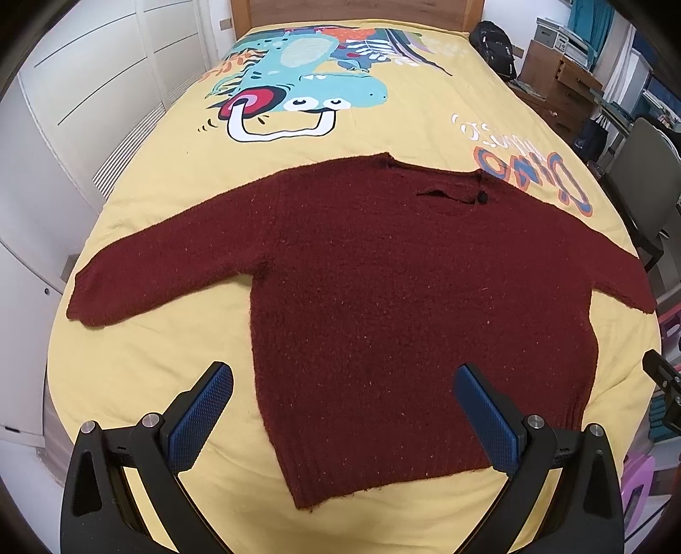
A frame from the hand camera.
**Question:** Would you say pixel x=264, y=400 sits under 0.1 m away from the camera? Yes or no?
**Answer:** No

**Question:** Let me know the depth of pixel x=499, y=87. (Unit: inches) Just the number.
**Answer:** 29.0

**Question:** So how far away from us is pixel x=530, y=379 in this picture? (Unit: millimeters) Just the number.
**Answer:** 248

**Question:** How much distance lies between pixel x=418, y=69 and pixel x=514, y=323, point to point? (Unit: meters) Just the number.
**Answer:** 0.952

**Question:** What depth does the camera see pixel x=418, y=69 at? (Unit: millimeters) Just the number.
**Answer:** 698

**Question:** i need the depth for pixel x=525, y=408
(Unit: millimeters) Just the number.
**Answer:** 234

